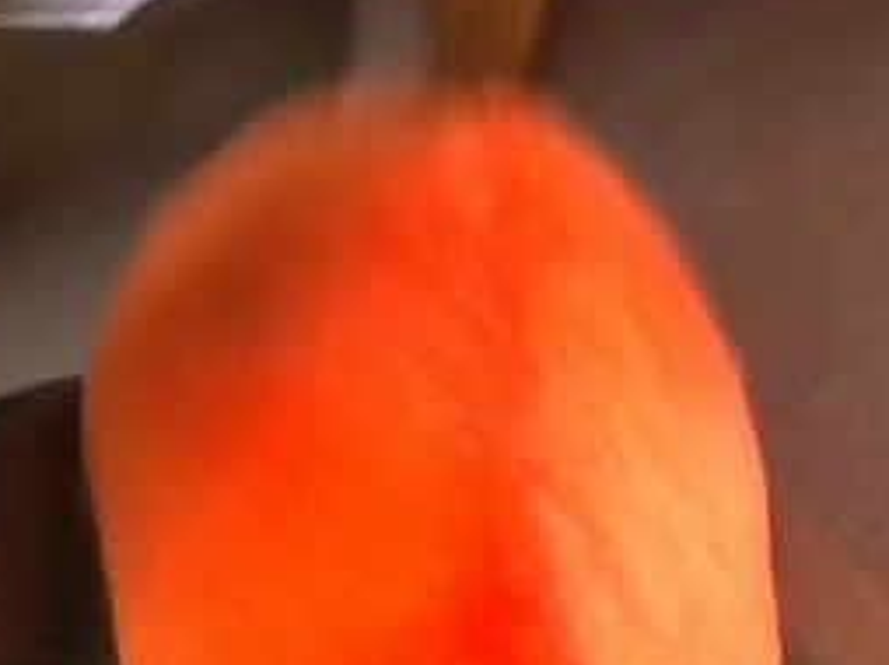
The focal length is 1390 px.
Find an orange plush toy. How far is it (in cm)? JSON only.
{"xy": [435, 572], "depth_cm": 7.7}
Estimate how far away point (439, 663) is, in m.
0.076
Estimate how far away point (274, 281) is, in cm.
8.6
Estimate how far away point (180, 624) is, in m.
0.082
